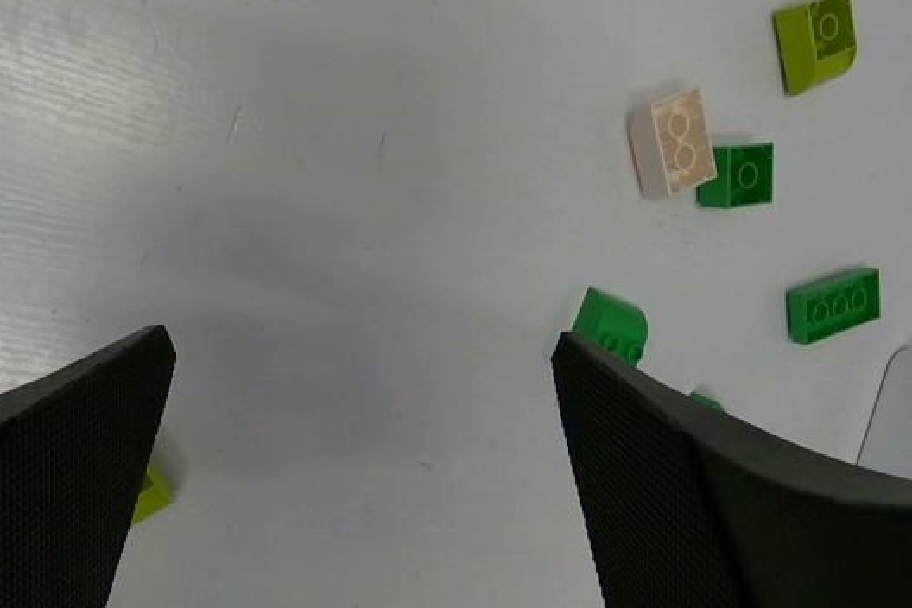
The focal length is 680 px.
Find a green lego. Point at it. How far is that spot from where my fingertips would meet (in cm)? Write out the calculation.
Where the fingertips would meet: at (359, 340), depth: about 14.9 cm
Green lego: at (816, 35), depth: about 35.1 cm
Forward = object depth - fingertip depth = 35.1 - 14.9 = 20.2 cm
Right of the fingertips: about 23.2 cm
Down from the fingertips: about -13.6 cm
Straight-line distance = sqrt(forward^2 + right^2 + down^2) = sqrt(20.2^2 + 23.2^2 + (-13.6)^2) = 33.6 cm
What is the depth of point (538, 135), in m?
0.32
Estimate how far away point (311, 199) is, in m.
0.29
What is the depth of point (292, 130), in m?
0.28
